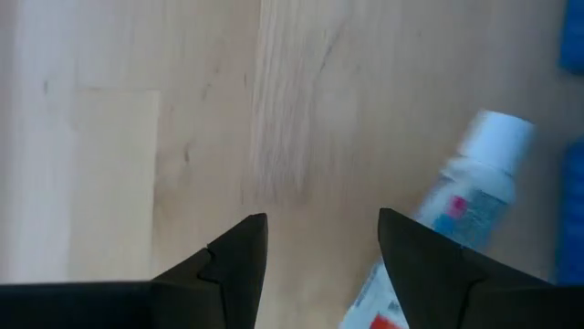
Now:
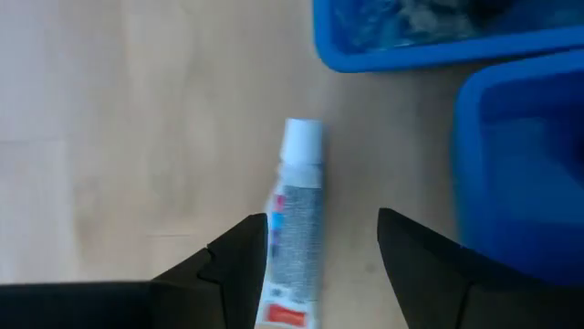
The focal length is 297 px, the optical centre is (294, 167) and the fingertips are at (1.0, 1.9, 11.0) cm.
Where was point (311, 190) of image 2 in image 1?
[497, 201]
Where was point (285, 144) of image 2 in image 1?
[472, 138]
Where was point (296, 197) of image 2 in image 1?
[476, 205]
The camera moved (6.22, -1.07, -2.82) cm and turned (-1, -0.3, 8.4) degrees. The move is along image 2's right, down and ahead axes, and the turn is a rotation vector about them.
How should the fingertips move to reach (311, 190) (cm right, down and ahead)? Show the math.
Same point in image 1: (497, 201)
Lens distortion: small
With the camera's turn undone = (497, 201) rotated by (1, 0.3, -8.4) degrees = (502, 166)
Disparity in x = 502 - 311 = 191 px
Pixels from centre = 502 - 294 = 208 px
Depth = (focal length · move right - pixels from centre · move ahead) / disparity = (297 · 6.22 - 208 · (-2.82)) / 191 = (1847.34 - (-586.56)) / 191 = 2433.9 / 191 = 12.7 cm
Right of the camera = (x - centre x) · depth / focal length = (311 - 294) · 12.7 / 297 = 0.7 cm
Down from the camera = (y - centre y) · depth / focal length = (190 - 167) · 12.7 / 297 = 1.0 cm
Offset = (right, down, depth) - fingertips = (0.7, 1.0, 12.7) - (1.0, 1.9, 11.0) = (-0.3, -0.9, 1.7) cm
Would the fingertips close on that exact spot? no
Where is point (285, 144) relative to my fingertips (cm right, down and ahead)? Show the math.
Same point in image 1: (472, 138)
Lens distortion: small
With the camera's turn undone = (472, 138) rotated by (1, 0.3, -8.4) degrees = (468, 107)
Disparity in x = 468 - 285 = 183 px
Pixels from centre = 468 - 294 = 174 px
Depth = (focal length · move right - pixels from centre · move ahead) / disparity = (297 · 6.22 - 174 · (-2.82)) / 183 = (1847.34 - (-490.68)) / 183 = 2338.02 / 183 = 12.8 cm
Right of the camera = (x - centre x) · depth / focal length = (285 - 294) · 12.8 / 297 = -0.4 cm
Down from the camera = (y - centre y) · depth / focal length = (144 - 167) · 12.8 / 297 = -1.0 cm
Offset = (right, down, depth) - fingertips = (-0.4, -1.0, 12.8) - (1.0, 1.9, 11.0) = (-1.4, -2.9, 1.8) cm
Would the fingertips close on that exact spot? no
